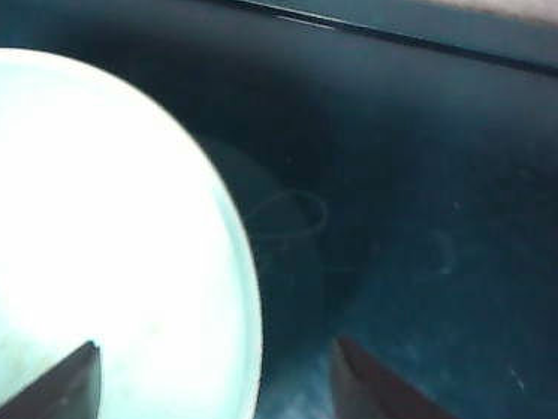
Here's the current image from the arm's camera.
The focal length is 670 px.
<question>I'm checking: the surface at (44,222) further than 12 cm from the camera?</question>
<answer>Yes.</answer>
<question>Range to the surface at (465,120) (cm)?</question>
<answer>I'd estimate 18.0 cm.</answer>
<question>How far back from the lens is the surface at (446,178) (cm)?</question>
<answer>It's 18.0 cm away.</answer>
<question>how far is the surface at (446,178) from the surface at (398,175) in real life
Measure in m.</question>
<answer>It comes to 0.012 m.</answer>
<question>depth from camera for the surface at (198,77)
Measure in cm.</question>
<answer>The surface at (198,77) sits about 19.0 cm away.</answer>
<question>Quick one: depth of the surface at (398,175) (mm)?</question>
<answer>I'd estimate 181 mm.</answer>
